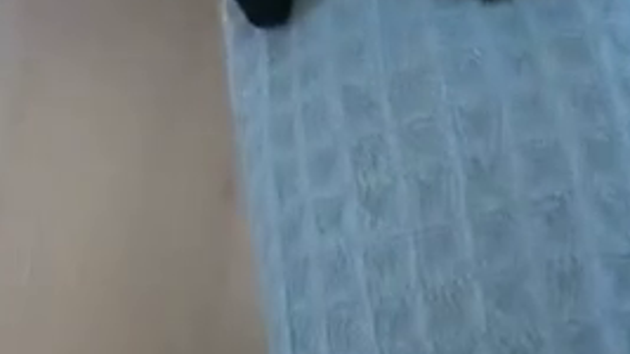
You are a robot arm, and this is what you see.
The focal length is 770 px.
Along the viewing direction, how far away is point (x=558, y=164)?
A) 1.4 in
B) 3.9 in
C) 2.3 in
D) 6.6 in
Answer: B)
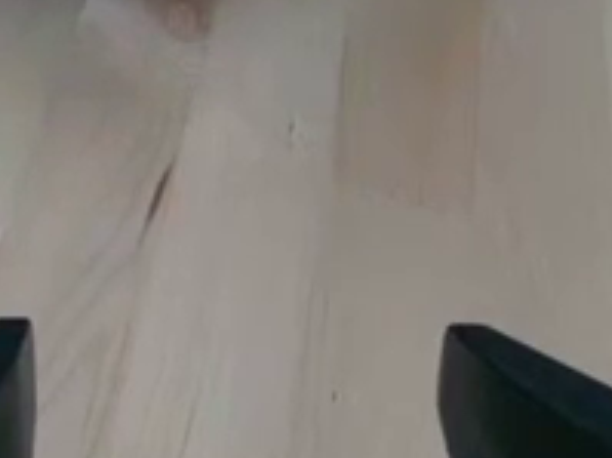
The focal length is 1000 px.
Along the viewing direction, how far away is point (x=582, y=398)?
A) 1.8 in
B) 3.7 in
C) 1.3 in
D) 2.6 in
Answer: B)
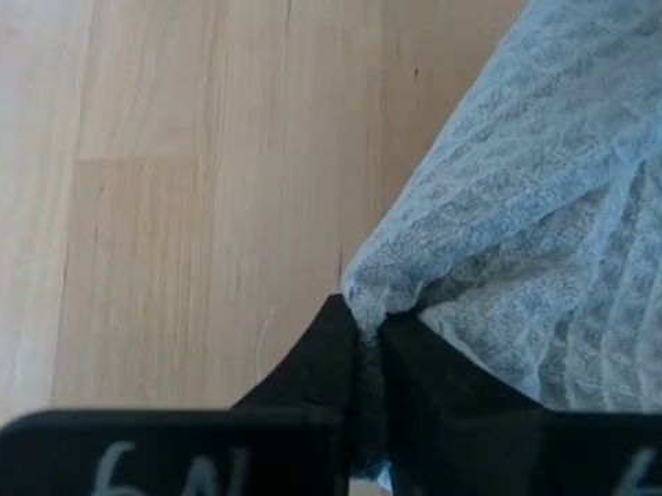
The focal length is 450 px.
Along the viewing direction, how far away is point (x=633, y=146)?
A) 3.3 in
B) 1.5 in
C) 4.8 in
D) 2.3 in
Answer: C)
